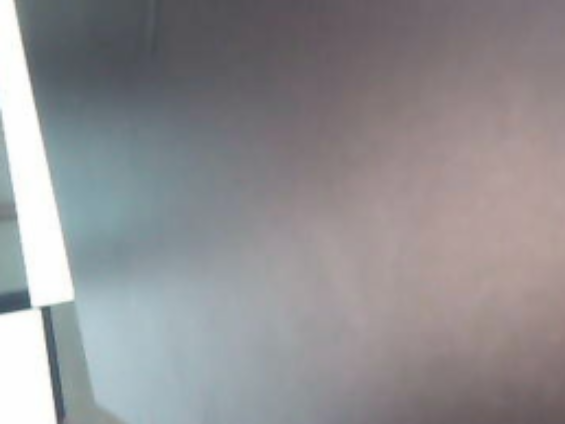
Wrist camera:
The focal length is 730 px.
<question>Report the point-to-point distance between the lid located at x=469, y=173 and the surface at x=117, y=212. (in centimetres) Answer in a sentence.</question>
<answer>It comes to 13.3 cm.</answer>
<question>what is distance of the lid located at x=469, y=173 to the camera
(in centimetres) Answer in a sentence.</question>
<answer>It's 5.7 cm away.</answer>
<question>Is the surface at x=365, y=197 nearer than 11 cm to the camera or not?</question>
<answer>Yes</answer>
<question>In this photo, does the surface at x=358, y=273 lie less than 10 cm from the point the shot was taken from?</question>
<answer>Yes</answer>
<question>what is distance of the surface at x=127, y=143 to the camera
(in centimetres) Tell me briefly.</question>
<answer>Estimated at 15.8 cm.</answer>
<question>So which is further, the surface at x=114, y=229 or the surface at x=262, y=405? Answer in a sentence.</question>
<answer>I'd go with the surface at x=114, y=229.</answer>
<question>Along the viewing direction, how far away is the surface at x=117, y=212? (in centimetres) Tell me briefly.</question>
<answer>About 17.9 cm.</answer>
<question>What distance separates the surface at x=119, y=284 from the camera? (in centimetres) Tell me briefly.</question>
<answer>Approximately 18.9 cm.</answer>
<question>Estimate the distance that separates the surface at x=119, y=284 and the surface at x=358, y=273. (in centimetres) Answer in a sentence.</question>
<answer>My estimate is 12.4 cm.</answer>
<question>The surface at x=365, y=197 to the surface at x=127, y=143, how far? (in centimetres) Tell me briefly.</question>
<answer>Somewhere around 9.6 cm.</answer>
